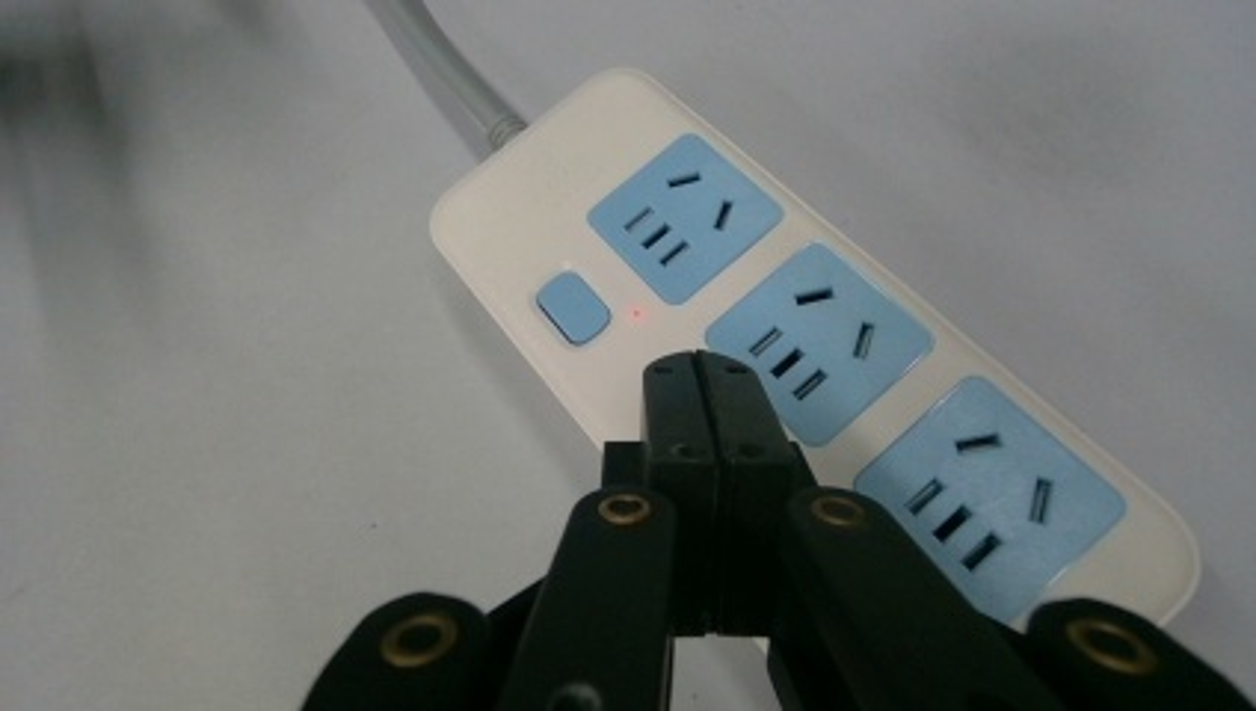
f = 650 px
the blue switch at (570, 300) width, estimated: 1.1 centimeters
